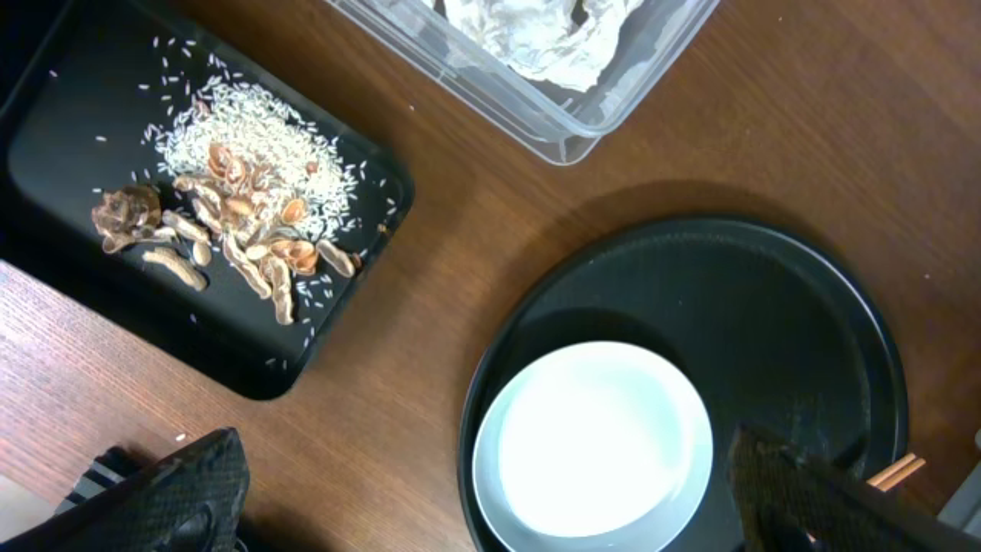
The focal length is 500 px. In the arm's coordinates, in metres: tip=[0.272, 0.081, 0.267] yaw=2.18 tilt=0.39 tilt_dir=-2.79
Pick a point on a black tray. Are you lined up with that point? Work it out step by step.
Black tray: pixel (77, 100)
Where the gripper would land: (452, 291)
Error right in the picture ~ -0.250 m
Error up in the picture ~ 0.128 m
Picture right, in the arm's axes = (cos(yaw), sin(yaw)) = (cos(2.18), sin(2.18)) = (-0.572, 0.820)
Picture up, in the arm's axes = (-sin(yaw), cos(yaw)) = (-0.820, -0.572)
Move = error right * picture right + error up * picture up = -0.250 * (-0.572, 0.820) + 0.128 * (-0.820, -0.572) = (0.038, -0.278) m
New position = tip + move = (0.272, 0.081) + (0.038, -0.278) = (0.310, -0.197) m
Distance to move = sqrt(0.038**2 + (-0.278)**2) = 0.281 m
Lined up (within 0.02 m)? 0.281 >= 0.02, so no
